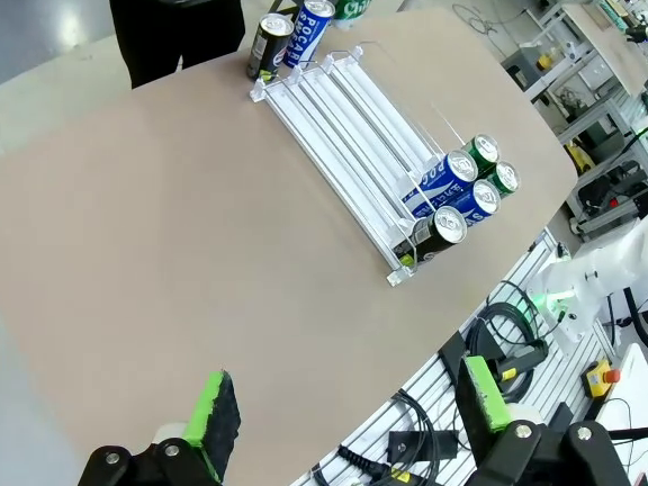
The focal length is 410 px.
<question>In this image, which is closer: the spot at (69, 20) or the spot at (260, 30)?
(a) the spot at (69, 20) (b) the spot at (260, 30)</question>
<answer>(b)</answer>
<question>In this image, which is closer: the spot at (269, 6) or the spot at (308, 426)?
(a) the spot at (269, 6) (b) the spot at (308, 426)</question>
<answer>(b)</answer>
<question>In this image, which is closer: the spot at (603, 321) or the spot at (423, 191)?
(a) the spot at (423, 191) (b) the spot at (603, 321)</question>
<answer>(a)</answer>
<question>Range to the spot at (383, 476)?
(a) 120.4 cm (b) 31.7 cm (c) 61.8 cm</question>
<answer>(c)</answer>
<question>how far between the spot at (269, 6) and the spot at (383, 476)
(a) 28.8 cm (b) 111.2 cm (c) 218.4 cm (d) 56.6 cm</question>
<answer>(c)</answer>
